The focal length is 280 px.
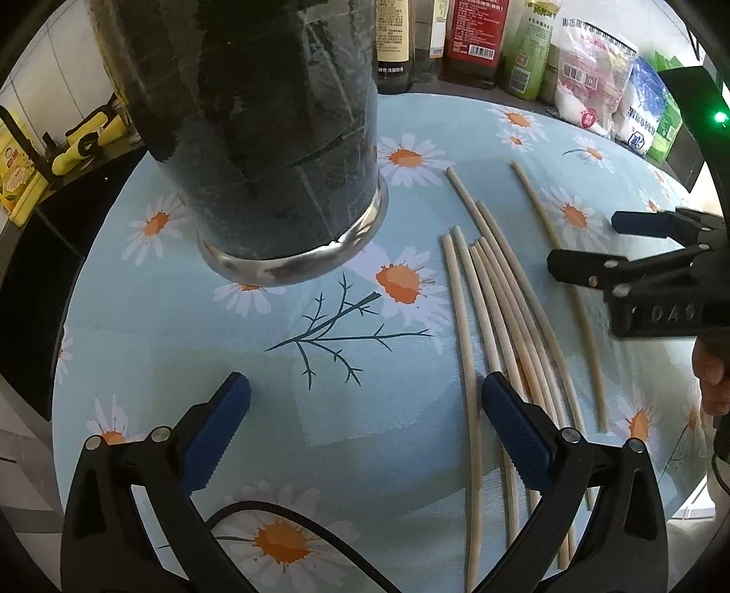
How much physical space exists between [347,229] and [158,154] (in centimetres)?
9.4

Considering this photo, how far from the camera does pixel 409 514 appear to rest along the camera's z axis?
0.294 ft

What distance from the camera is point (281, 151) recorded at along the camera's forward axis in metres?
0.08

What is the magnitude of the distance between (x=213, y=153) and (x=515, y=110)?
31.0 centimetres

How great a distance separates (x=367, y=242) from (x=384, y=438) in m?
0.10

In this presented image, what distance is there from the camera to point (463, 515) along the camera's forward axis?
88 mm

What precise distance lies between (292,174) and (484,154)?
167mm

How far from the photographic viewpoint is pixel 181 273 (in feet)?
0.46

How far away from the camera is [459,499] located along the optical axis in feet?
0.30

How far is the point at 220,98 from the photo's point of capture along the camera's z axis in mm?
55

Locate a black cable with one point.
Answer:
(257, 506)

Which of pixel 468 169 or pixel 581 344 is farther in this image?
pixel 468 169

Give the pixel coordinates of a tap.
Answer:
[26, 143]

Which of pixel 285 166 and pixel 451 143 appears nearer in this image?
pixel 285 166

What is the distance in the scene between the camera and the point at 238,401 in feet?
0.32

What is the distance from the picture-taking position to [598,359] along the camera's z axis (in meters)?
0.12

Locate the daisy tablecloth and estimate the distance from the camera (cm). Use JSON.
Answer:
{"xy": [320, 392], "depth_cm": 11.3}

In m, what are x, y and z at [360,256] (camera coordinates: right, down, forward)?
(-0.002, -0.021, 0.143)

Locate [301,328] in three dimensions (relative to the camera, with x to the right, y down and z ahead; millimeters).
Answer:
(-28, 14, 126)
